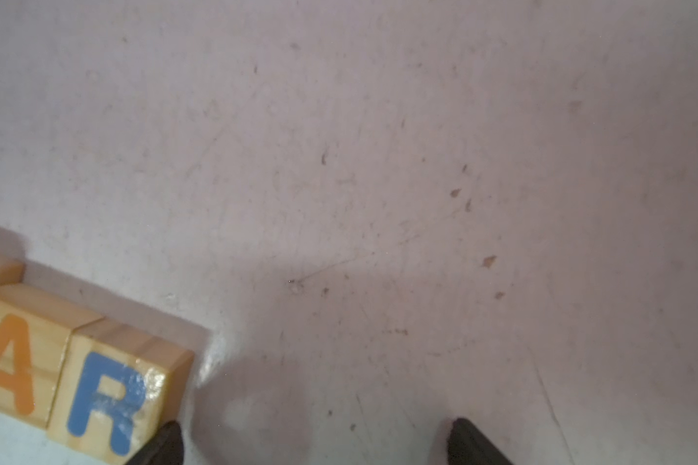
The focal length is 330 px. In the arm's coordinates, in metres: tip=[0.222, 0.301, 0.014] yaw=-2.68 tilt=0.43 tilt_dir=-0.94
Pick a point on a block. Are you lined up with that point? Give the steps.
Block: pixel (19, 326)
Going straight down, the gripper lands at: (327, 426)
Offset right in the image ≈ -0.085 m
Offset up in the image ≈ 0.030 m
Image right, in the arm's axes = (cos(yaw), sin(yaw)) = (cos(-2.68), sin(-2.68)) = (-0.895, -0.445)
Image up, in the arm's axes = (-sin(yaw), cos(yaw)) = (0.445, -0.895)
Move = offset right × image right + offset up × image up = -0.085 × (-0.895, -0.445) + 0.030 × (0.445, -0.895) = (0.089, 0.011) m
New position = tip + move = (0.222, 0.301) + (0.089, 0.011) = (0.311, 0.312) m
Distance to move = √(0.089² + 0.011²) = 0.090 m
Lined up (within 0.02 m)? 0.090 ≥ 0.02, so no
